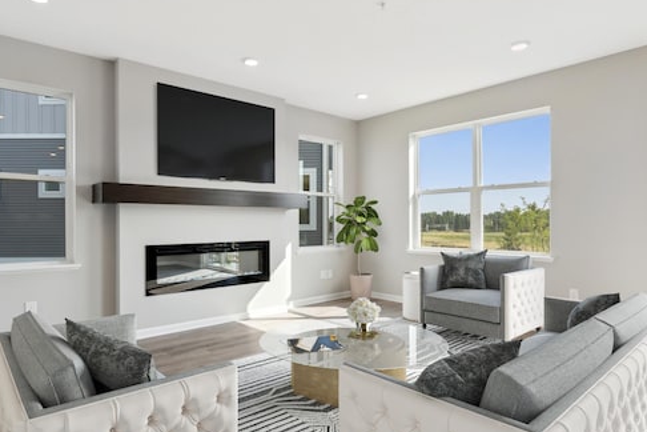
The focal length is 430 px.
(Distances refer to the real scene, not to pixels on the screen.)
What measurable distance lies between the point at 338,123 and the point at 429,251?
235 centimetres

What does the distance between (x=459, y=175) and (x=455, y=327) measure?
2.22 meters

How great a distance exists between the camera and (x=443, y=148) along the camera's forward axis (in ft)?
19.3

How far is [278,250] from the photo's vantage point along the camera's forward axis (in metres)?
5.57

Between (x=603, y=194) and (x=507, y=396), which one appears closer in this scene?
(x=507, y=396)

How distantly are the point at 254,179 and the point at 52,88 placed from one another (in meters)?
2.26

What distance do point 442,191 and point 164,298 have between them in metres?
3.74

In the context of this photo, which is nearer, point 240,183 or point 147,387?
point 147,387

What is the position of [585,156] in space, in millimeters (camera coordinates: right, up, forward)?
(2639, 596, 4491)

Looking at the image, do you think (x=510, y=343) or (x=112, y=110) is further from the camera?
(x=112, y=110)

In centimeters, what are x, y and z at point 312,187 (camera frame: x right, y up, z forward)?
(-17, 42, 639)

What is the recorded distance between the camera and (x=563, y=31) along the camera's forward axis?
3.73 metres

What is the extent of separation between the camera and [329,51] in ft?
13.5

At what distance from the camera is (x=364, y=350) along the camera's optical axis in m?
2.80

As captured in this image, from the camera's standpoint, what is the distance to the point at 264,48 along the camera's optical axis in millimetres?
4032

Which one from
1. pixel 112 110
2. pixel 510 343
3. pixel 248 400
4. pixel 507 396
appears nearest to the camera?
pixel 507 396

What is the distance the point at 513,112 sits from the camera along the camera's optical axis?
16.6 feet

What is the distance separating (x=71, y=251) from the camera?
405 cm

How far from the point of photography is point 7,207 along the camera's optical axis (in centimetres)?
378

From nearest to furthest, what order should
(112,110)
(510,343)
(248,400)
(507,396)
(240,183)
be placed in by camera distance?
(507,396)
(510,343)
(248,400)
(112,110)
(240,183)

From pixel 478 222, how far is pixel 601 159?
1492 millimetres

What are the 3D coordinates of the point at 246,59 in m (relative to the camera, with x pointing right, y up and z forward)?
(-0.76, 1.54, 4.27)

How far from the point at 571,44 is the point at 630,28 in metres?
0.43
